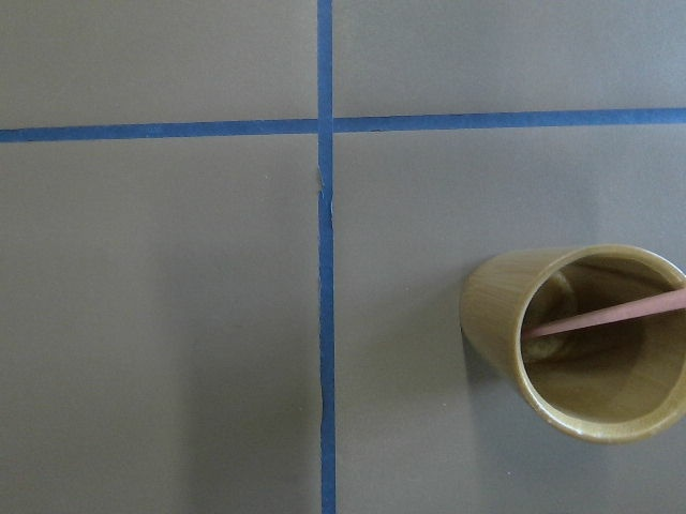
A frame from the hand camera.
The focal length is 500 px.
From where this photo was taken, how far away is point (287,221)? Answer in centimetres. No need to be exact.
35 centimetres

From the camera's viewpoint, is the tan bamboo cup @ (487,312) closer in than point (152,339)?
yes

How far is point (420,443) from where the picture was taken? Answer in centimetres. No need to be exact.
34 centimetres

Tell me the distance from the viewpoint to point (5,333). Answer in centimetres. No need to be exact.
36 centimetres

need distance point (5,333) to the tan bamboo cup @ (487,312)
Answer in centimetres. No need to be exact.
34 centimetres

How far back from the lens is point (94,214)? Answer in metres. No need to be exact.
0.35 metres

